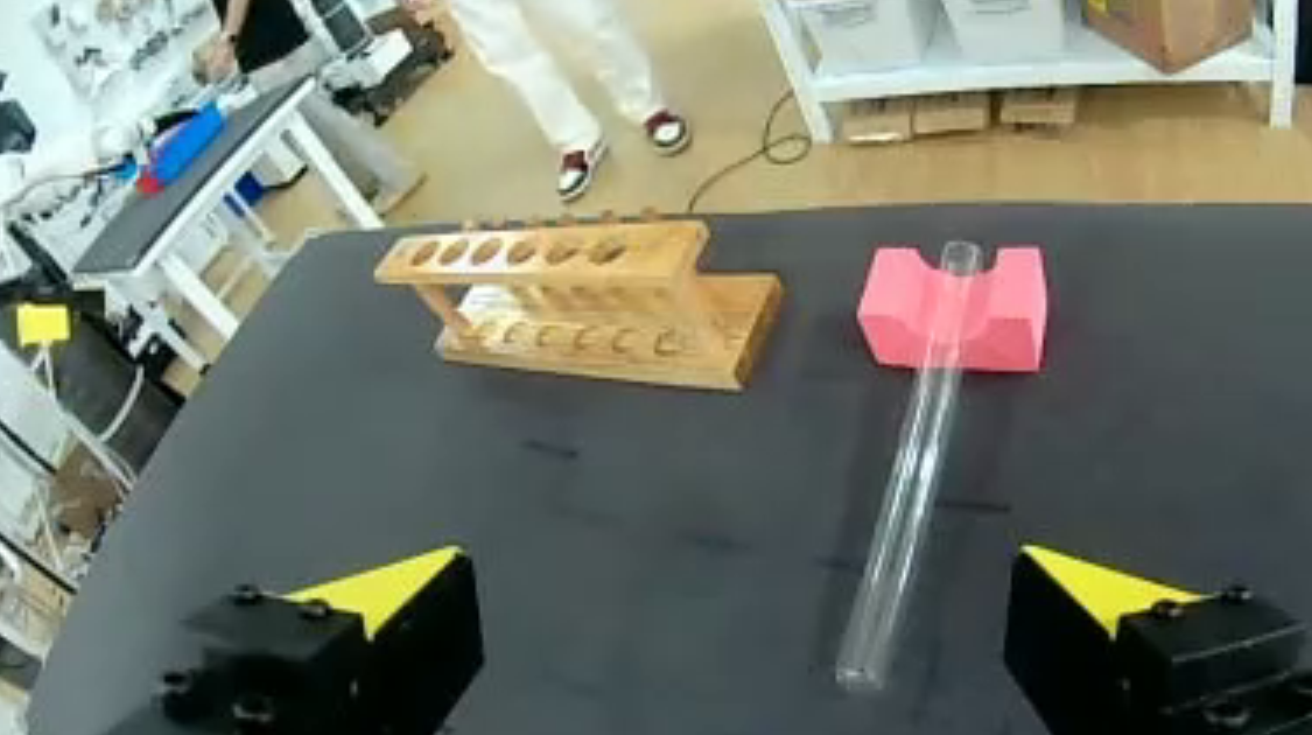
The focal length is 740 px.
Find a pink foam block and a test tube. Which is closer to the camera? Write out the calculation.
Pink foam block: pixel (1005, 299), depth: about 30.3 cm
Test tube: pixel (897, 544), depth: about 27.3 cm
Compare the depths: 27.3 < 30.3
Closer to the camera: test tube
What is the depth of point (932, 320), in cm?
32.6
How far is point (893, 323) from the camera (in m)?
0.327
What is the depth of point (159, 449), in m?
0.570
